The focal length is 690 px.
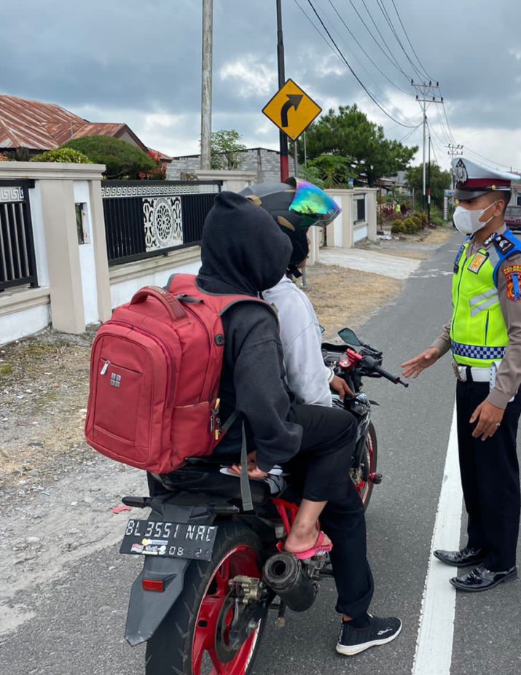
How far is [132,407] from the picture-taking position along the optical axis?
202 centimetres

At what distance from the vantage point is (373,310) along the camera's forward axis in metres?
11.9

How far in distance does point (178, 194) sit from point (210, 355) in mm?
9921

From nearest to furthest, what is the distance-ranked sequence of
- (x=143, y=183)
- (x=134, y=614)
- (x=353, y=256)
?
(x=134, y=614), (x=143, y=183), (x=353, y=256)

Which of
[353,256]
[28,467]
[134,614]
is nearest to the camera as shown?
[134,614]

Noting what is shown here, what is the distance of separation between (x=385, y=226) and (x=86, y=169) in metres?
32.3

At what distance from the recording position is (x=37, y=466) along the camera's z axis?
477 cm

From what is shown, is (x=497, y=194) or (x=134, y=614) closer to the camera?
(x=134, y=614)

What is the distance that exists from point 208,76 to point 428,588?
15.1 m

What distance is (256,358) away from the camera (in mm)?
2125

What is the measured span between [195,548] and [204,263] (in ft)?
3.05

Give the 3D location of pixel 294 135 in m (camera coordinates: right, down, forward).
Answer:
(0.57, -3.44, 11.72)

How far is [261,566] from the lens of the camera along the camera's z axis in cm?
257

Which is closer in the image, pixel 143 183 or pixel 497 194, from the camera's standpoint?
pixel 497 194

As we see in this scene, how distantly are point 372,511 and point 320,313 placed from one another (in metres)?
7.34

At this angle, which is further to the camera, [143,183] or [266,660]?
[143,183]

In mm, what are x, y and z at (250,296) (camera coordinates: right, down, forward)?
(-33, -133, 2226)

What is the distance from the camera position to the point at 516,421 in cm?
313

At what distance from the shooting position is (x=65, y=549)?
12.1 feet

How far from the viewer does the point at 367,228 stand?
2993 cm

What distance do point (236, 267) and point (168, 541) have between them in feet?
2.96

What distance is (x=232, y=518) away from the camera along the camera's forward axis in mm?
2424

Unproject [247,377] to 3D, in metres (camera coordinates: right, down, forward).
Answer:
(-0.04, 0.12, 2.12)
